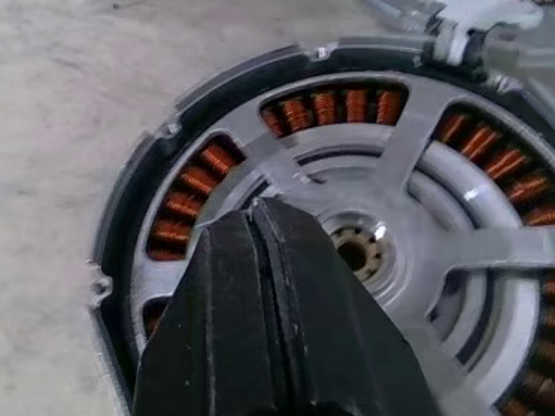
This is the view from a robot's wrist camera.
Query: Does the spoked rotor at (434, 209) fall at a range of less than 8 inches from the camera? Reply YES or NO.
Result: YES.
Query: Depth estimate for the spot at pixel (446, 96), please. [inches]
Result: 5.0
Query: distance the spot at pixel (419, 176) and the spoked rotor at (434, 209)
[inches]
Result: 0.3
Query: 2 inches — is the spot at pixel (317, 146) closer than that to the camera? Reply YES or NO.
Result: NO.
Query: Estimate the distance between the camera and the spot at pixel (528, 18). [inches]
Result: 5.4
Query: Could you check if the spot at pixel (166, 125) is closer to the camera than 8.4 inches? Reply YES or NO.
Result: YES.
